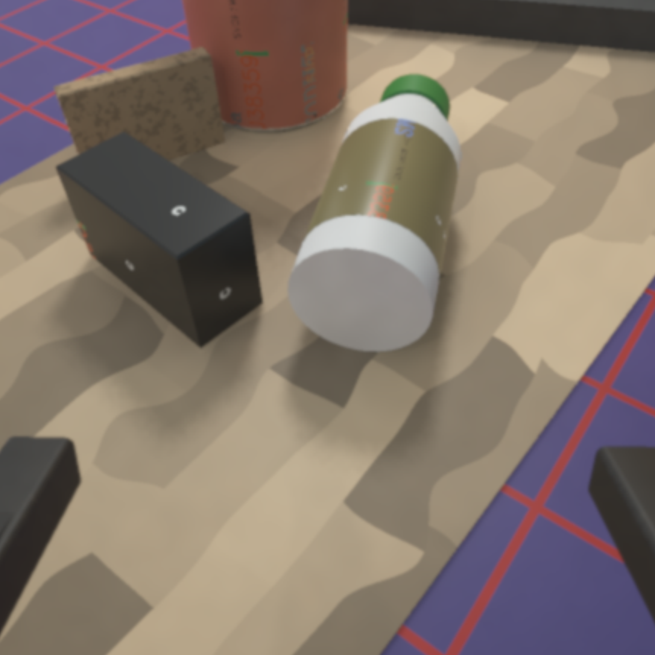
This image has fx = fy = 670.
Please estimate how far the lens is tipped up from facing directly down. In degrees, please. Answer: Around 41 degrees.
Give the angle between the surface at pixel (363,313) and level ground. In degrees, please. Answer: Around 90 degrees.
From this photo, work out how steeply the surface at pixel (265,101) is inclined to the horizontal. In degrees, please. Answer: Around 90 degrees.
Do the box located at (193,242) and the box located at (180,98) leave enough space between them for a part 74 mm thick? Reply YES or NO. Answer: NO.
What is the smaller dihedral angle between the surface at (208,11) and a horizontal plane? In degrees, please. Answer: Around 90 degrees.
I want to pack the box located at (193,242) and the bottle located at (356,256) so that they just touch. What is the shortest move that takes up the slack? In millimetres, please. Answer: Around 15 mm.
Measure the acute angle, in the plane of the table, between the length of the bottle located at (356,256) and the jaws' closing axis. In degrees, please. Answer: Around 77 degrees.
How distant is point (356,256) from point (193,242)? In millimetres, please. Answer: Around 50 mm.
